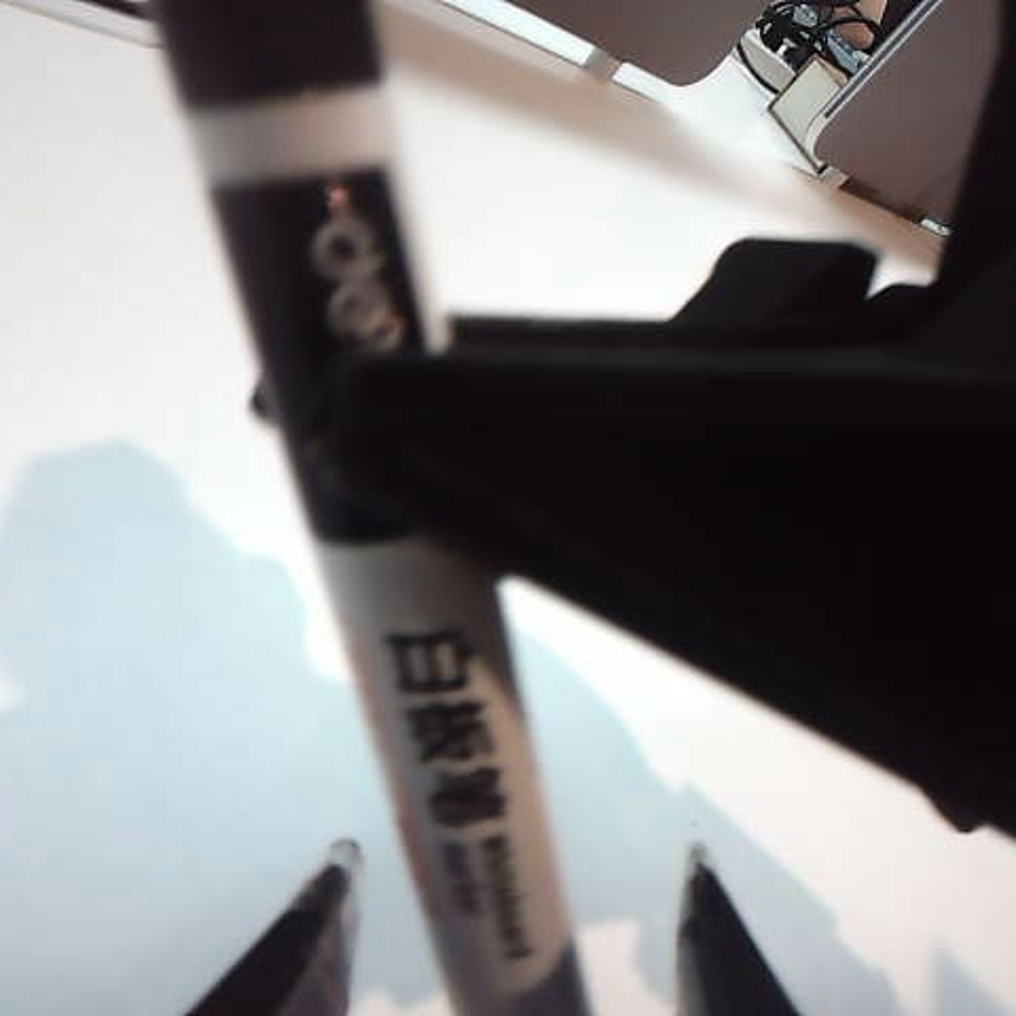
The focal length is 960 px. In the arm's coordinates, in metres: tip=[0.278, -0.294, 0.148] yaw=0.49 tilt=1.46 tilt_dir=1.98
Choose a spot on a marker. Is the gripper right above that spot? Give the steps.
Marker: at (280, 79)
Going straight down, the gripper lands at: (512, 895)
Gap right in the picture ≈ -0.052 m
Gap up in the picture ≈ 0.014 m
Picture right, in the arm's axes = (cos(yaw), sin(yaw)) = (cos(0.49), sin(0.49)) = (0.882, 0.471)
Picture up, in the arm's axes = (-sin(yaw), cos(yaw)) = (-0.471, 0.882)
Move = gap right × picture right + gap up × picture up = -0.052 × (0.882, 0.471) + 0.014 × (-0.471, 0.882) = (-0.052, -0.012) m
New position = tip + move = (0.278, -0.294) + (-0.052, -0.012) = (0.226, -0.306) m
Distance to move = √((-0.052)² + (-0.012)²) = 0.053 m
Lined up (within 0.02 m)? 0.053 ≥ 0.02, so no
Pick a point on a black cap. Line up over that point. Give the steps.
Black cap: at (238, 51)
Going straight down, the gripper lands at: (512, 895)
Gap right in the picture ≈ -0.056 m
Gap up in the picture ≈ 0.014 m
Picture right, in the arm's axes = (cos(yaw), sin(yaw)) = (cos(0.49), sin(0.49)) = (0.882, 0.471)
Picture up, in the arm's axes = (-sin(yaw), cos(yaw)) = (-0.471, 0.882)
Move = gap right × picture right + gap up × picture up = -0.056 × (0.882, 0.471) + 0.014 × (-0.471, 0.882) = (-0.056, -0.014) m
New position = tip + move = (0.278, -0.294) + (-0.056, -0.014) = (0.222, -0.308) m
Distance to move = √((-0.056)² + (-0.014)²) = 0.058 m
Already lined up (within 0.02 m)? 0.058 ≥ 0.02, so no
